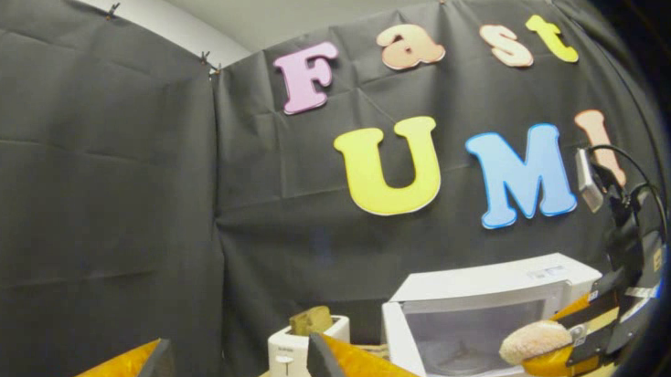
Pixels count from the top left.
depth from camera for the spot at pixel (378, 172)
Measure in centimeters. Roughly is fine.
approx. 97 centimeters
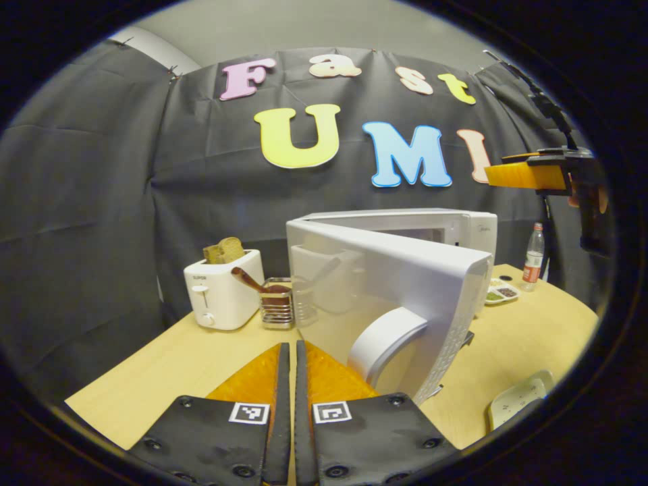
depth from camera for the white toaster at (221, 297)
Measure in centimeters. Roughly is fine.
approx. 41 centimeters
